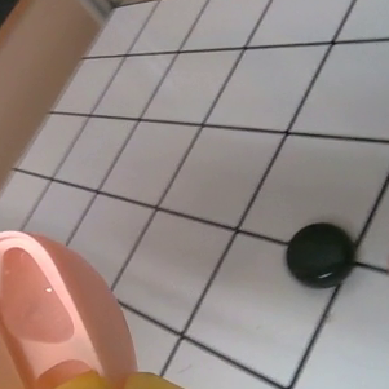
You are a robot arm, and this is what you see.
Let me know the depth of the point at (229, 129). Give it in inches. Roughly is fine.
About 20 inches.

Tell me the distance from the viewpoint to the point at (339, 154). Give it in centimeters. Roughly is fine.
About 43 centimeters.

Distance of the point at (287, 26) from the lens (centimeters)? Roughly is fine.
About 55 centimeters.

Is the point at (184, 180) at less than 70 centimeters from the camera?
Yes.

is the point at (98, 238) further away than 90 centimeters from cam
No.

